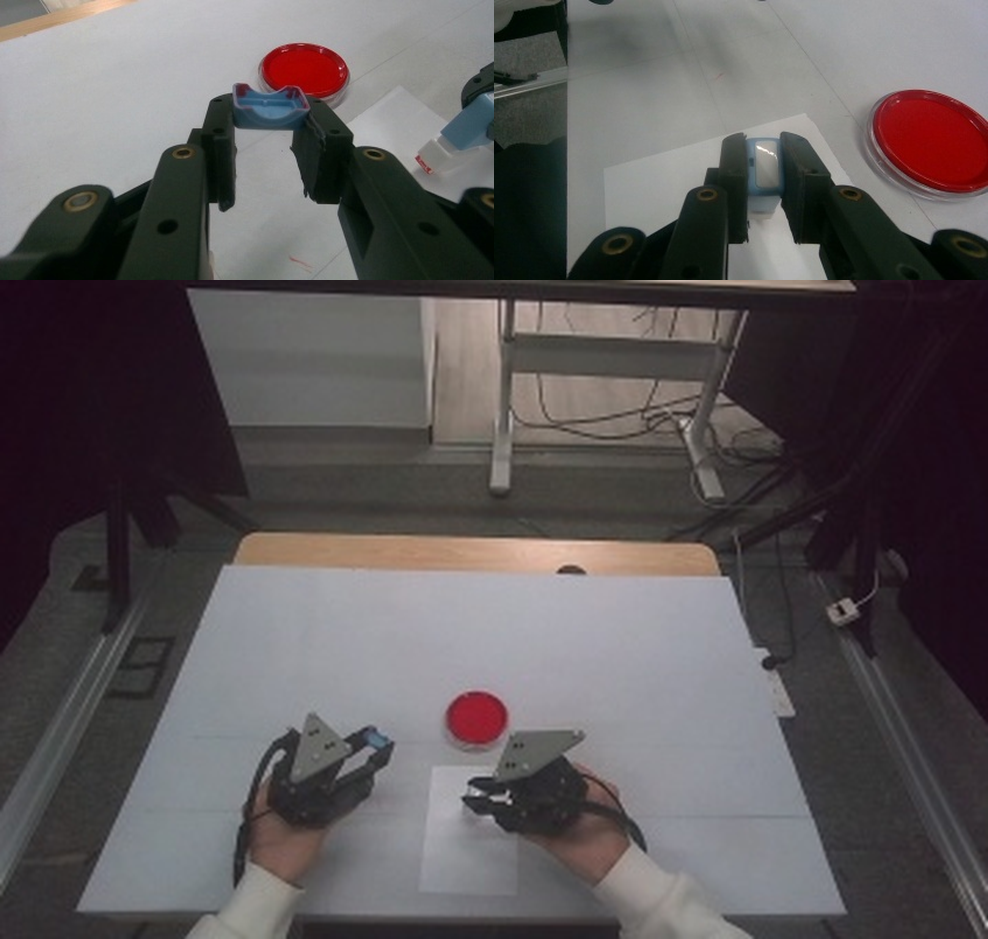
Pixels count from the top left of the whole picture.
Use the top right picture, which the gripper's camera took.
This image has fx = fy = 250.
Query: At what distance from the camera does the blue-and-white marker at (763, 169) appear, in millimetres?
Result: 81
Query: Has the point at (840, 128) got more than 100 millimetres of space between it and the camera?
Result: Yes.
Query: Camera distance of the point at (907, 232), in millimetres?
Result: 143
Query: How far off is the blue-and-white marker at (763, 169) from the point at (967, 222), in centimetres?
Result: 14.6
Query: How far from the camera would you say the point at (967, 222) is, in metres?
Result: 0.146
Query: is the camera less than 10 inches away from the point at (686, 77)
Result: Yes.
